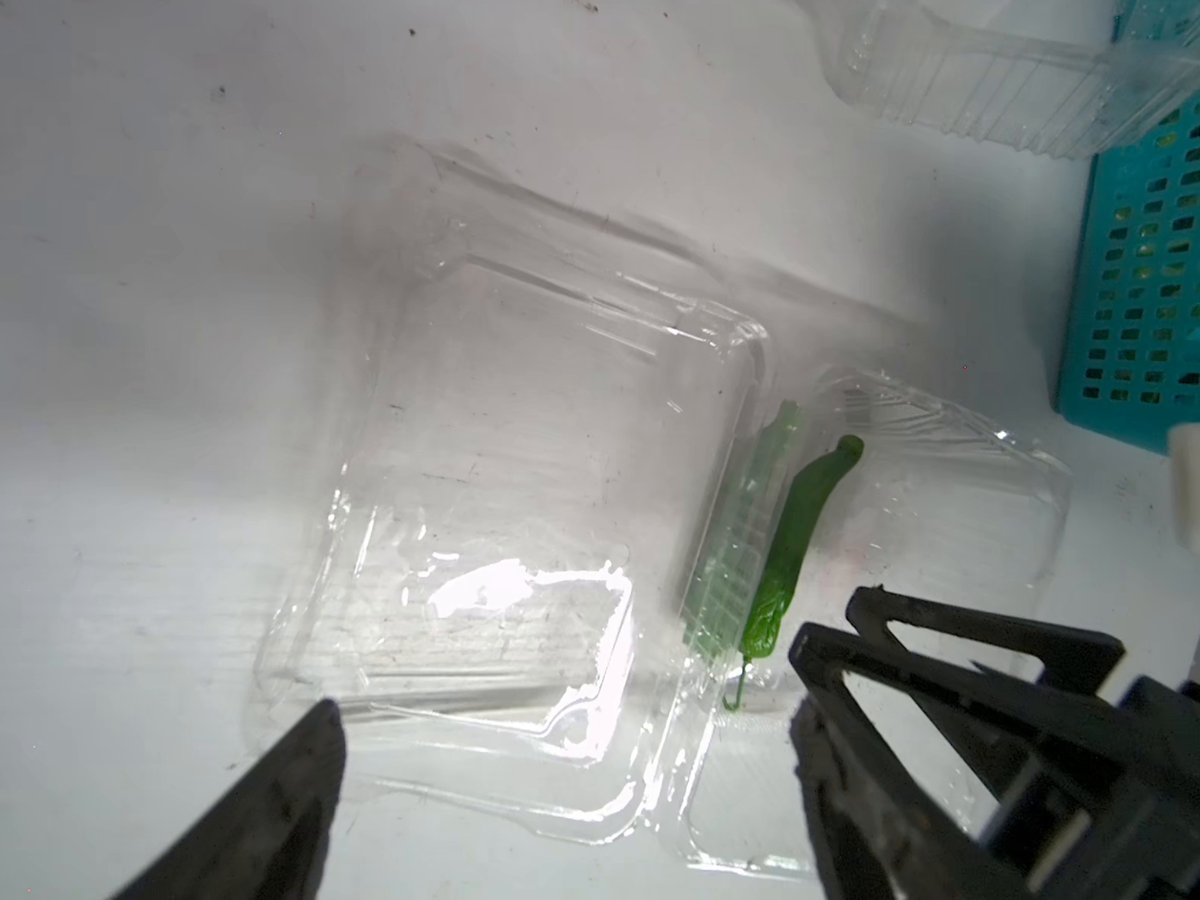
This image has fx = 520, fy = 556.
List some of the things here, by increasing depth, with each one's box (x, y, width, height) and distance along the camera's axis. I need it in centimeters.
- clear plastic container: [251, 146, 534, 696], 18.7 cm
- green chili pepper: [725, 435, 139, 276], 21.7 cm
- clear plastic container: [669, 370, 403, 508], 29.3 cm

